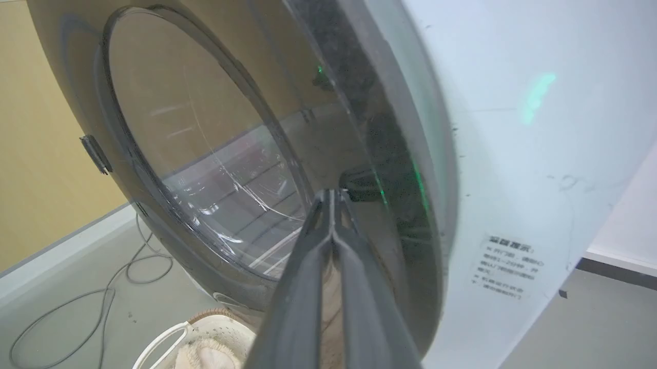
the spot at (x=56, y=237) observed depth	79.6 centimetres
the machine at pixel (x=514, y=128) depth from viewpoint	10.8 centimetres
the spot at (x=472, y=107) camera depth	11.2 centimetres
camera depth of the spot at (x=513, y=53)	9.5 centimetres
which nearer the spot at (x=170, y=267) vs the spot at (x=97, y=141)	the spot at (x=97, y=141)
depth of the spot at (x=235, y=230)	37.1 centimetres
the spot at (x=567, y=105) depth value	9.4 centimetres
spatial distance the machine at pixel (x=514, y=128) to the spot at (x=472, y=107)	2.0 centimetres
